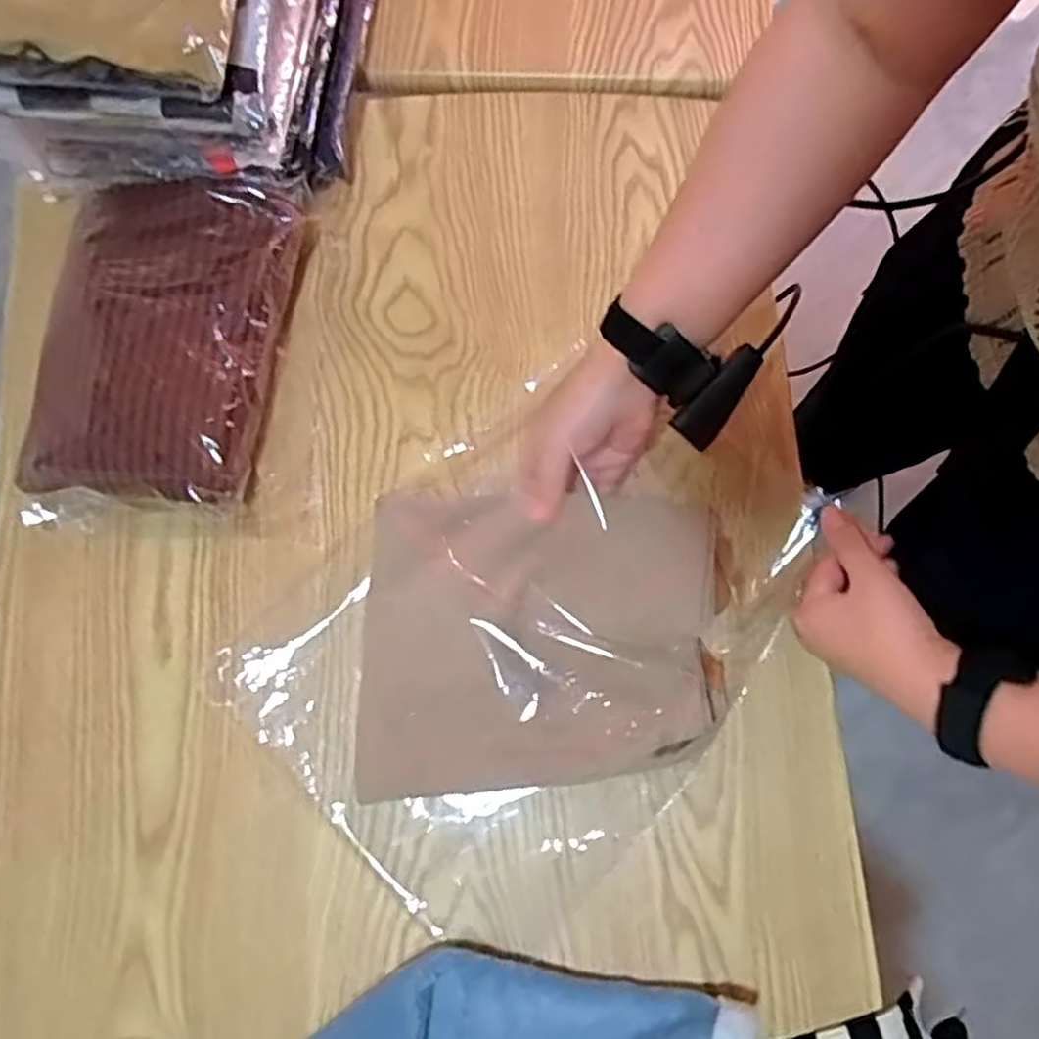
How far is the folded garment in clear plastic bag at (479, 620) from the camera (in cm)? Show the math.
Opposite edges: (316, 807), (774, 360)
Real size ≈ 42.5 cm
Size in pixels = √((774 − 316)² + (807 − 360)²) = 640 px
Focal length ≈ 750 px
Distance = focal length × real size / size in pixels = 750 × 42.5 / 640 = 49.8 cm
